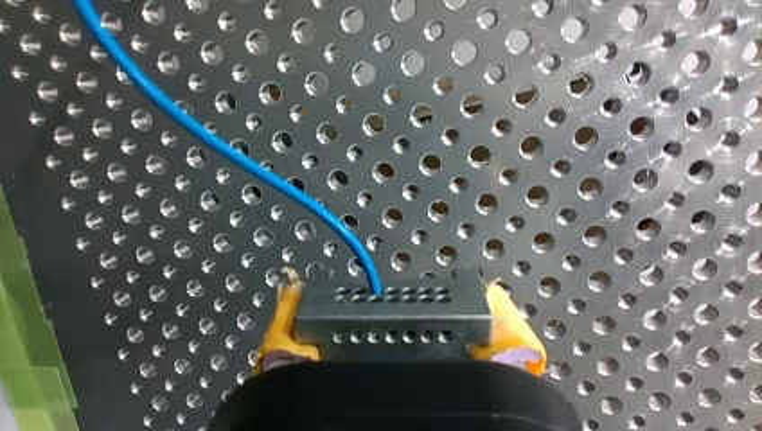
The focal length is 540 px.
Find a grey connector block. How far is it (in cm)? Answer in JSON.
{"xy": [396, 302], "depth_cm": 11.6}
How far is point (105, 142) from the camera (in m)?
0.241
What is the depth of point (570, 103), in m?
0.206
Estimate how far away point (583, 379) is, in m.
0.241
